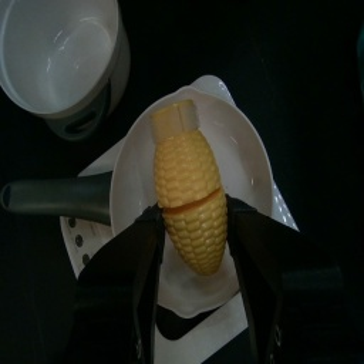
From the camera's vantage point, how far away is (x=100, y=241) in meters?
0.204

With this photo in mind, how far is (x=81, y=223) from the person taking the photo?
0.207 m

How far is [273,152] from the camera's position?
0.209m

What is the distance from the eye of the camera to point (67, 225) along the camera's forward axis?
0.208m

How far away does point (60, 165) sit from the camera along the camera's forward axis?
0.227 m

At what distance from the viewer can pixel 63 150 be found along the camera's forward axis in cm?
23.0

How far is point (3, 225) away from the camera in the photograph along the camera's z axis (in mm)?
224

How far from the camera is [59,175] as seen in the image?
22.6 cm
